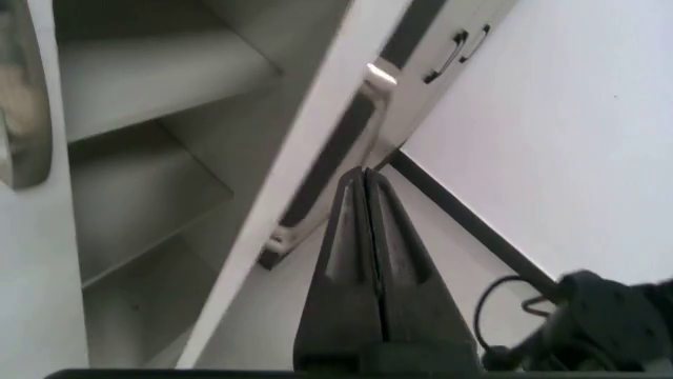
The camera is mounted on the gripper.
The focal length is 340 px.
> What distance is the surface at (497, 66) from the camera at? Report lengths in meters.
About 0.926 meters.
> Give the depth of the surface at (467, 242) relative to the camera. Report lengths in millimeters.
About 1151 millimeters from the camera.
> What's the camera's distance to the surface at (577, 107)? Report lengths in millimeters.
I'd say 893 millimeters.
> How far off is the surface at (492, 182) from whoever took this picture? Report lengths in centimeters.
Roughly 108.9 centimeters.
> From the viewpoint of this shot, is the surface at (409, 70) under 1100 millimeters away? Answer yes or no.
yes
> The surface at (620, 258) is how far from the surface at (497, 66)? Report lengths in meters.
Estimated: 0.696 meters.
